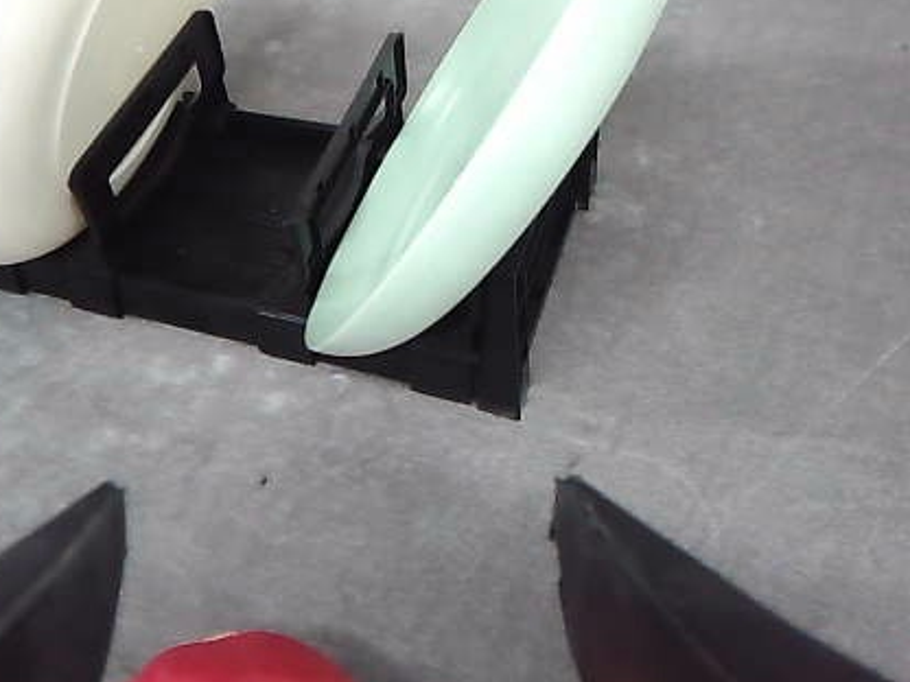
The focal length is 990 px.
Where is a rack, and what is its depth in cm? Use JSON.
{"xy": [217, 241], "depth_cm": 42.9}
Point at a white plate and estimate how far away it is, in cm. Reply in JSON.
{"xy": [523, 88], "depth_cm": 23.7}
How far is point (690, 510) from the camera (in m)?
0.321
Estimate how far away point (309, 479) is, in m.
0.350
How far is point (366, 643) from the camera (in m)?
0.310
